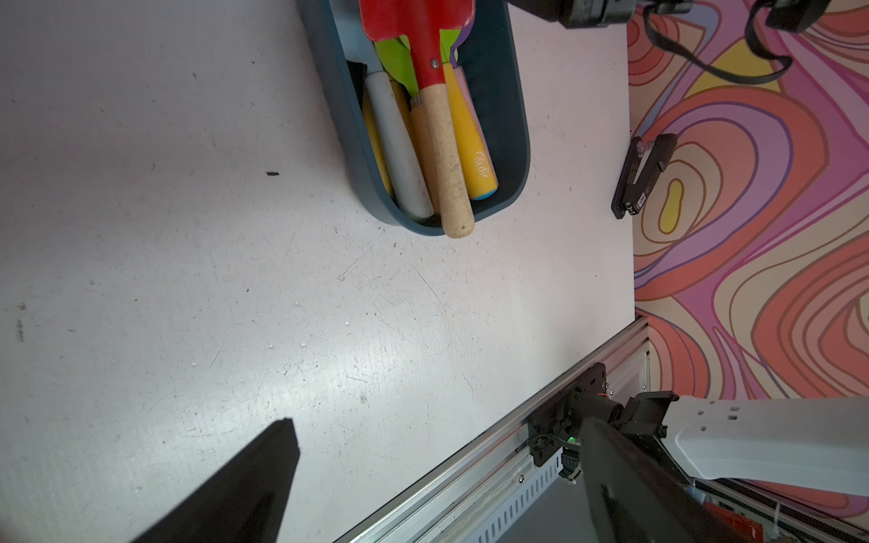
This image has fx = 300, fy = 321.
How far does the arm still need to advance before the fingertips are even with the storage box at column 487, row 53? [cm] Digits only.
27.1

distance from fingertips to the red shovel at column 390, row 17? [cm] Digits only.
20.1

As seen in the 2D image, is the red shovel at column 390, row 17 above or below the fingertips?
above

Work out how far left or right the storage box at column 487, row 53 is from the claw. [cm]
right by 4.7

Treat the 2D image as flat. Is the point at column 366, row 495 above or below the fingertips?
below

